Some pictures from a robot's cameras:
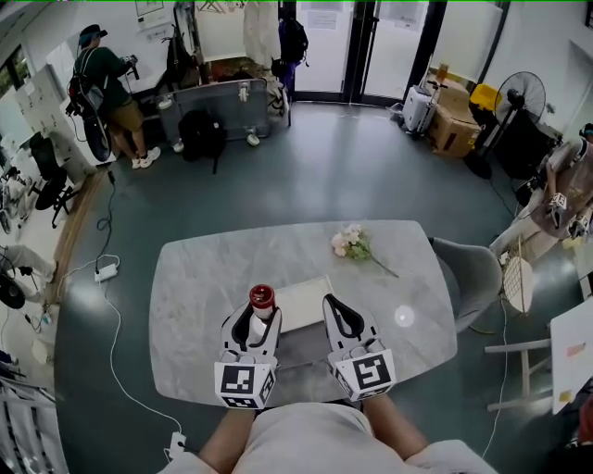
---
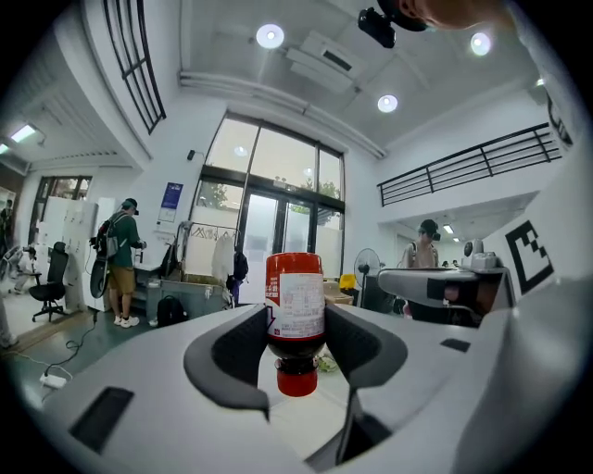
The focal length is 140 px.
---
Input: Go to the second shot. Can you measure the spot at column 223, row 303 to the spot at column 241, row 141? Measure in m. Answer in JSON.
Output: {"answer_m": 3.29}
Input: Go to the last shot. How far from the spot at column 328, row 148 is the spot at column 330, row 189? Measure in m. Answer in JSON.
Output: {"answer_m": 1.47}
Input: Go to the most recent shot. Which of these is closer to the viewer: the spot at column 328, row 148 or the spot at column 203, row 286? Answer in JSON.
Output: {"answer": "spot at column 203, row 286"}
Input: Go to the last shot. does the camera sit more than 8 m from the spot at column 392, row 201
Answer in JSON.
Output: {"answer": false}
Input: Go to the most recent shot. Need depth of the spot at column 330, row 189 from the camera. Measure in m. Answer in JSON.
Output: {"answer_m": 3.63}
